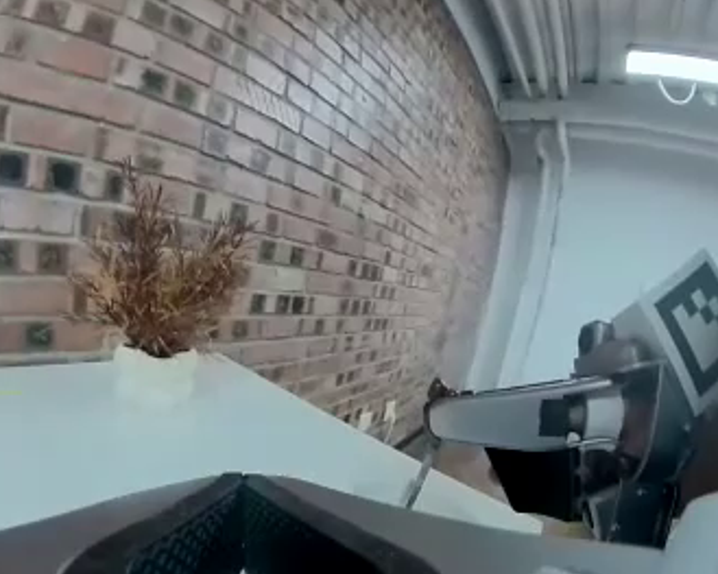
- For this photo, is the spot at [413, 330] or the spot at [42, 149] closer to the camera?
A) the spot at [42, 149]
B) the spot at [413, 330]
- A
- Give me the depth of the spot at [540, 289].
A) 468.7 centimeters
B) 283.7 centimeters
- B
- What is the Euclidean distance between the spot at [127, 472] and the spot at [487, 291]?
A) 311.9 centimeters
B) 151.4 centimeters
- A
